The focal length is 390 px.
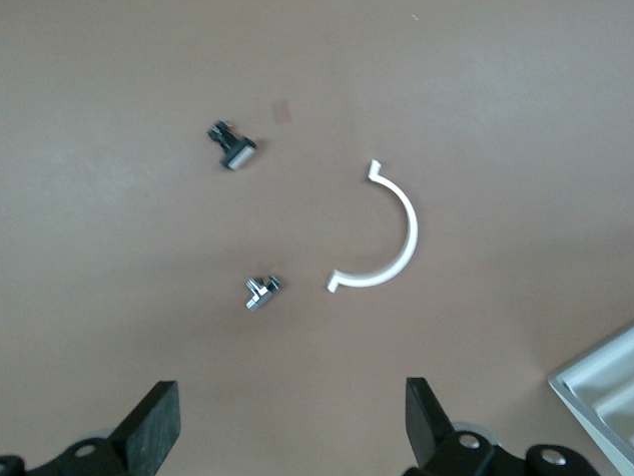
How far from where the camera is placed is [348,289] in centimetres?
58.0

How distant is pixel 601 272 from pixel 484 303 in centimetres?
16.9

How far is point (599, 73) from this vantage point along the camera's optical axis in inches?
19.93

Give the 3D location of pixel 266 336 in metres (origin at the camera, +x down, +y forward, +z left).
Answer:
(0.153, 0.602, 0.078)

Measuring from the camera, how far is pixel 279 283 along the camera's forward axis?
583mm

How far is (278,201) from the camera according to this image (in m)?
0.565

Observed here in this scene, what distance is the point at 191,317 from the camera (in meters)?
0.605

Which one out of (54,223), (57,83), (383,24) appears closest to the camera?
(383,24)

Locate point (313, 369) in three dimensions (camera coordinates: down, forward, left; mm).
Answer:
(206, 606, 5)

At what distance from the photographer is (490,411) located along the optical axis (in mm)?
598

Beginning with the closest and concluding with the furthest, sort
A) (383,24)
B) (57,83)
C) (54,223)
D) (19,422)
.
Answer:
(383,24) < (57,83) < (54,223) < (19,422)

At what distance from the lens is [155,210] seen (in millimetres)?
580

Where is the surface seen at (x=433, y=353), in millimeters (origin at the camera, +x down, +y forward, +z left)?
(176, 588, -177)

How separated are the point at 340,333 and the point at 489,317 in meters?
0.223

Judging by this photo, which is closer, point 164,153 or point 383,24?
point 383,24

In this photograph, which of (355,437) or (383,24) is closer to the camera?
(383,24)

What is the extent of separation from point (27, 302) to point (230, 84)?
0.476 m

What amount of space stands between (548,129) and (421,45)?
0.677 ft

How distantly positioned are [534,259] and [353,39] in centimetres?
39.8

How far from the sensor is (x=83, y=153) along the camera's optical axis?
1.876ft

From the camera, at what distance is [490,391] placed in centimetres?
59.2

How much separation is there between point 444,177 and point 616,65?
25.8 cm
